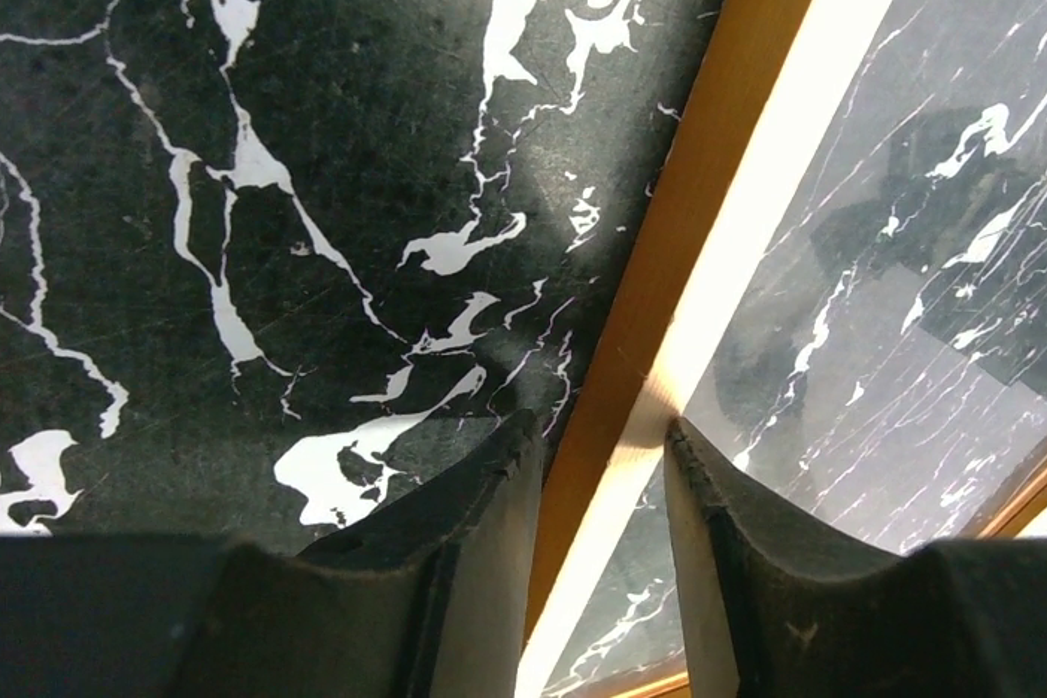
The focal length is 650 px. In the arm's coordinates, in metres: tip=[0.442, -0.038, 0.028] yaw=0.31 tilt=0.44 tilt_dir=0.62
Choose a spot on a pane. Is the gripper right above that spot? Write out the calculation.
Pane: pixel (1019, 214)
Spot straight below the gripper: (600, 423)
Gap right in the image ≈ 0.138 m
Gap up in the image ≈ 0.016 m
Image right, in the arm's axes = (cos(yaw), sin(yaw)) = (cos(0.31), sin(0.31)) = (0.952, 0.305)
Image up, in the arm's axes = (-sin(yaw), cos(yaw)) = (-0.305, 0.952)
Move = gap right × image right + gap up × image up = 0.138 × (0.952, 0.305) + 0.016 × (-0.305, 0.952) = (0.126, 0.057) m
Target = tip + move = (0.442, -0.038) + (0.126, 0.057) = (0.568, 0.019) m
Length of the move = √(0.126² + 0.057²) = 0.138 m
Lined up (within 0.02 m)? 0.138 ≥ 0.02, so no
